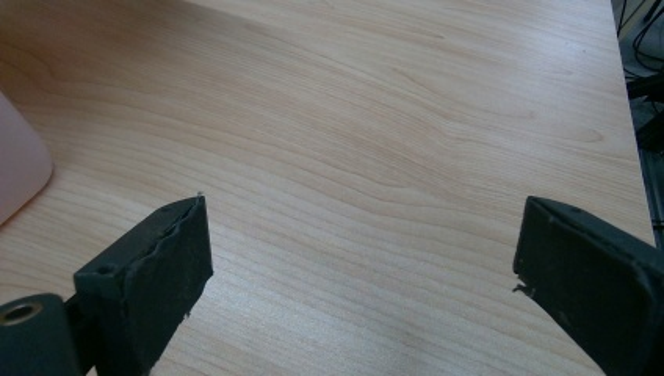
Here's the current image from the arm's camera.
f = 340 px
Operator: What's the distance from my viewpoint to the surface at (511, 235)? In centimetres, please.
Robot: 17.5 centimetres or so.
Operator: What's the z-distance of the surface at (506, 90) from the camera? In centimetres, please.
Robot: It's 24.1 centimetres away.
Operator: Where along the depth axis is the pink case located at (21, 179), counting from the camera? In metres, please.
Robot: Roughly 0.154 metres from the viewpoint.
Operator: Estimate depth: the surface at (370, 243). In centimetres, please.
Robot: Close to 16.7 centimetres.
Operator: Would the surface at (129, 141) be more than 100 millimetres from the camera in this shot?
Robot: Yes.
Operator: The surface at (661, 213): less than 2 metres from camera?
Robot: Yes.
